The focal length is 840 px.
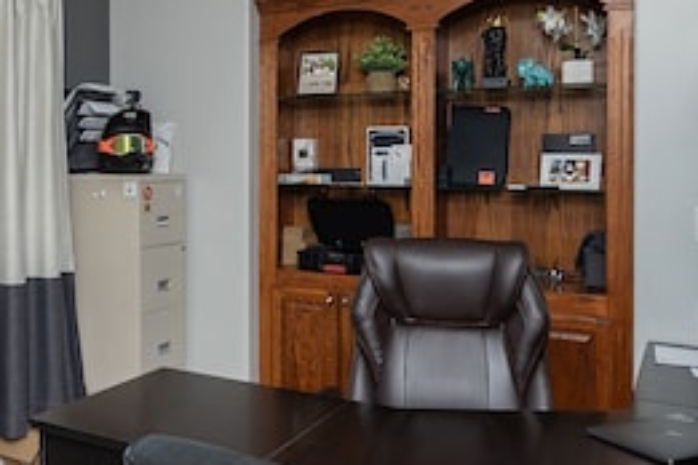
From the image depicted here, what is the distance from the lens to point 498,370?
250 cm

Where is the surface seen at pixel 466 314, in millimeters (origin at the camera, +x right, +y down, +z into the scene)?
(312, 230, 2527)

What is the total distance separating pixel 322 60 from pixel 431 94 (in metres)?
0.60

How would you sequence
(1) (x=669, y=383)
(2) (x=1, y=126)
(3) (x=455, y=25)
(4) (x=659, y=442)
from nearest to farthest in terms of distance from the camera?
(4) (x=659, y=442) < (1) (x=669, y=383) < (2) (x=1, y=126) < (3) (x=455, y=25)

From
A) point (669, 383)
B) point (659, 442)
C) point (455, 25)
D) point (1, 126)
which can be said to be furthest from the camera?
point (455, 25)

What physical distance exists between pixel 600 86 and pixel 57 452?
2.60 metres

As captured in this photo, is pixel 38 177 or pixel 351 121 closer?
pixel 38 177

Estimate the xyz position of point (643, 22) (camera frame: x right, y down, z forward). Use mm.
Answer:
(1004, -751, 3247)

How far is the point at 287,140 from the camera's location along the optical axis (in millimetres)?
4043

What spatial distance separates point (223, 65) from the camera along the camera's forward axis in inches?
152

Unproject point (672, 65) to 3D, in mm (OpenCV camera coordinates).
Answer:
(1085, -588, 3213)

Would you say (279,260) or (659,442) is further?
(279,260)

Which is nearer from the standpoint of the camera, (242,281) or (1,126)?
(1,126)

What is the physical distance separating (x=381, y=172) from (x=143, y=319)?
4.03ft

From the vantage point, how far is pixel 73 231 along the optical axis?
366 cm

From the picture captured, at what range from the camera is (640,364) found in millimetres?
3085

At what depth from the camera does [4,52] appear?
313 centimetres

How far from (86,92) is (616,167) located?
221 cm

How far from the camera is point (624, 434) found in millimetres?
1878

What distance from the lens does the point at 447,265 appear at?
2525 millimetres

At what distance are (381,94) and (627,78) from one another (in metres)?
1.00

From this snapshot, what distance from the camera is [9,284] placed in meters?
3.19

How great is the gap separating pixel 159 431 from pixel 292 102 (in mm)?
2544
